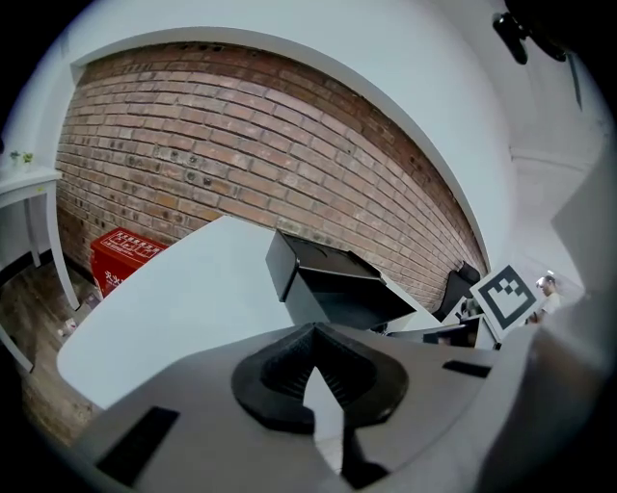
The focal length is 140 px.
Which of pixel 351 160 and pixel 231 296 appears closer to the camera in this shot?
pixel 231 296

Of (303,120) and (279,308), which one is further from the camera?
(303,120)

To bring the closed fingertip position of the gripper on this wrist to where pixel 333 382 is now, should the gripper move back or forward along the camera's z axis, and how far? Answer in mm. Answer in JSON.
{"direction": "back", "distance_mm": 32}

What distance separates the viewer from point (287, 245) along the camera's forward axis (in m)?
0.24

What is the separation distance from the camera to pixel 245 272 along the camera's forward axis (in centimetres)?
25.5

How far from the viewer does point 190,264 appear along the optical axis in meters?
0.20

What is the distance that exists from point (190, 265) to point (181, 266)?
0.049ft

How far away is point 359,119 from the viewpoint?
0.48 m

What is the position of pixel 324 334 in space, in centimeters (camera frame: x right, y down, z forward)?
(0.9, 5.7, 8.7)

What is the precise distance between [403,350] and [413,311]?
10.28 inches

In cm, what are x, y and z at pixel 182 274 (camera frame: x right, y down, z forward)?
(-19.2, 4.0, 17.4)

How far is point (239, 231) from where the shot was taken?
42.8cm

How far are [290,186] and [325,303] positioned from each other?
1.499ft

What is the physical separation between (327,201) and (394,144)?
0.46 meters

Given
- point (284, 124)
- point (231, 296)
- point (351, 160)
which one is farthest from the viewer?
point (351, 160)

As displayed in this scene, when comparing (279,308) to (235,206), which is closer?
(279,308)

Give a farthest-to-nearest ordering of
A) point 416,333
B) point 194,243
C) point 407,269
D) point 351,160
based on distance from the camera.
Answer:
1. point 407,269
2. point 351,160
3. point 194,243
4. point 416,333

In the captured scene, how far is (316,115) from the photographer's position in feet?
1.48

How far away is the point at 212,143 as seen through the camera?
1.333 feet

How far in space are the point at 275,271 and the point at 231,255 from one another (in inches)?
4.34

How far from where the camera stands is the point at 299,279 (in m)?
0.20

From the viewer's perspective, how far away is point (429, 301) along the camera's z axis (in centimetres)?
119.1

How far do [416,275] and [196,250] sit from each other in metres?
1.26

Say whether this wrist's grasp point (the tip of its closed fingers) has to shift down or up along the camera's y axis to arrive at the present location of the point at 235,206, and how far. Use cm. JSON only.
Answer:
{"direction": "up", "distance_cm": 21.7}

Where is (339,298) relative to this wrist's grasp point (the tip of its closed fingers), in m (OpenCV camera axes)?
(0.054, 0.053, 0.189)

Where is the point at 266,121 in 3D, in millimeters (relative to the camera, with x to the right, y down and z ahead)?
(-165, -472, 425)

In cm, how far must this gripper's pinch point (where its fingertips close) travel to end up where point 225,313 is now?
12.9
